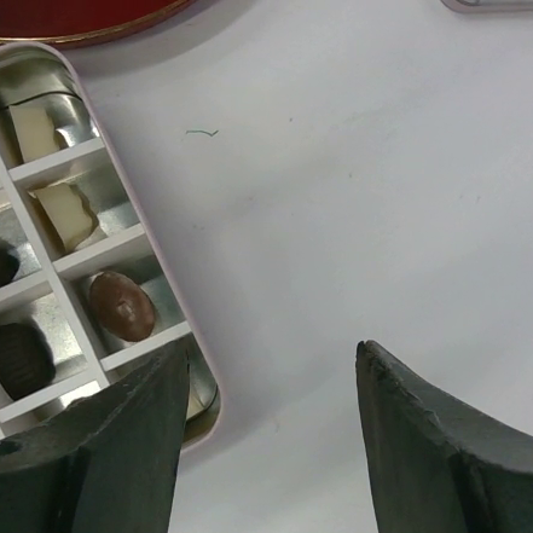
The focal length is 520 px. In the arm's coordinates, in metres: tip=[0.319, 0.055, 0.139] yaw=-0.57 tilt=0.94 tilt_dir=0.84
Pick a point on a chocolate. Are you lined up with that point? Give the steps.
Chocolate: at (120, 302)
Where the gripper would land, going straight down: (222, 332)
Offset right in the picture: about -0.049 m
Offset up in the picture: about 0.015 m
Picture right, in the arm's axes = (cos(yaw), sin(yaw)) = (cos(-0.57), sin(-0.57)) = (0.842, -0.540)
Picture up, in the arm's axes = (-sin(yaw), cos(yaw)) = (0.540, 0.842)
Move = offset right * picture right + offset up * picture up = -0.049 * (0.842, -0.540) + 0.015 * (0.540, 0.842) = (-0.033, 0.039) m
New position = tip + move = (0.319, 0.055) + (-0.033, 0.039) = (0.286, 0.094) m
Distance to move = sqrt((-0.033)^2 + 0.039^2) = 0.051 m
Lined up (within 0.02 m)? 0.051 >= 0.02, so no
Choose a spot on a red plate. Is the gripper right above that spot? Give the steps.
Red plate: at (67, 23)
Where the gripper would land, going straight down: (222, 332)
Offset right in the picture: about -0.079 m
Offset up in the picture: about 0.154 m
Picture right, in the arm's axes = (cos(yaw), sin(yaw)) = (cos(-0.57), sin(-0.57)) = (0.842, -0.540)
Picture up, in the arm's axes = (-sin(yaw), cos(yaw)) = (0.540, 0.842)
Move = offset right * picture right + offset up * picture up = -0.079 * (0.842, -0.540) + 0.154 * (0.540, 0.842) = (0.017, 0.172) m
New position = tip + move = (0.319, 0.055) + (0.017, 0.172) = (0.336, 0.227) m
Distance to move = sqrt(0.017^2 + 0.172^2) = 0.173 m
Lined up (within 0.02 m)? 0.173 >= 0.02, so no
